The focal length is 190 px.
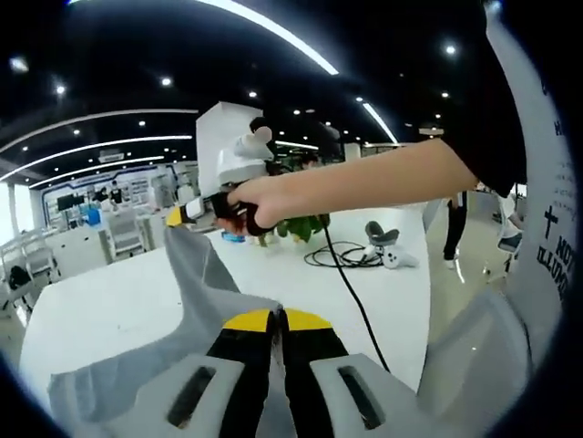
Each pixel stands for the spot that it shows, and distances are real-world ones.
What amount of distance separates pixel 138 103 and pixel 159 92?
1.738 feet

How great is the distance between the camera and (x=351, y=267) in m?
0.634

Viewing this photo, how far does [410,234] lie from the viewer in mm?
887

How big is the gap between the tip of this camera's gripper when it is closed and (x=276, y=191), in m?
0.125

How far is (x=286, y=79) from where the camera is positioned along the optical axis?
2.813 metres

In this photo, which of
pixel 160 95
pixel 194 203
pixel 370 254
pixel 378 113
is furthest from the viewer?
pixel 378 113

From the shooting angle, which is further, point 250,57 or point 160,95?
point 160,95

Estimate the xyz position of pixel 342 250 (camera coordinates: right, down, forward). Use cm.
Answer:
(24.0, 12.2, 78.3)

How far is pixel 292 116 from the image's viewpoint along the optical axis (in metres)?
4.343

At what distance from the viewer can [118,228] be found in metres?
1.899

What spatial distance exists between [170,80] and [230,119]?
1.388m

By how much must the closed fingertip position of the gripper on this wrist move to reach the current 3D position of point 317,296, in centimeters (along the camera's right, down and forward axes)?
(9.1, 15.3, 37.0)

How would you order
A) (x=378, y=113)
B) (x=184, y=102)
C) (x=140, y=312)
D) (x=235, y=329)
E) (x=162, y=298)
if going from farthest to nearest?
1. (x=378, y=113)
2. (x=184, y=102)
3. (x=162, y=298)
4. (x=140, y=312)
5. (x=235, y=329)

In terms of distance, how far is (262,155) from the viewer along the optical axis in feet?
0.860

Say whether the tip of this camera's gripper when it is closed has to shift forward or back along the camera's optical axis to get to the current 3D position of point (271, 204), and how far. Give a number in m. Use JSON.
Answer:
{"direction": "forward", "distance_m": 0.095}

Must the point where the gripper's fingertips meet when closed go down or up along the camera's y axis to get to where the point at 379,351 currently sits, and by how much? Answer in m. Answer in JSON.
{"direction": "down", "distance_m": 0.199}

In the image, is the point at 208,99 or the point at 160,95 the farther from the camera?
the point at 208,99

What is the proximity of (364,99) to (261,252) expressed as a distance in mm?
4323

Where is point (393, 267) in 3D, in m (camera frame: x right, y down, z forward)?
(0.380, 0.161, 0.582)

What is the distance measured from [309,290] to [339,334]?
0.189m

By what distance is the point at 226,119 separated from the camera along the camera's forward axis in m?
3.086

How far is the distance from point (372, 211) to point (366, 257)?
99.8 cm

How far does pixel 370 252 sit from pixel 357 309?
29.7 centimetres

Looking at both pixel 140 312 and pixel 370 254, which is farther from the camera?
pixel 370 254

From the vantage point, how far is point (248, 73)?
248.3 cm

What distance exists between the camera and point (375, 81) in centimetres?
274.2

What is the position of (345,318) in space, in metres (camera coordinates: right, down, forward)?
(0.140, 0.224, 0.389)
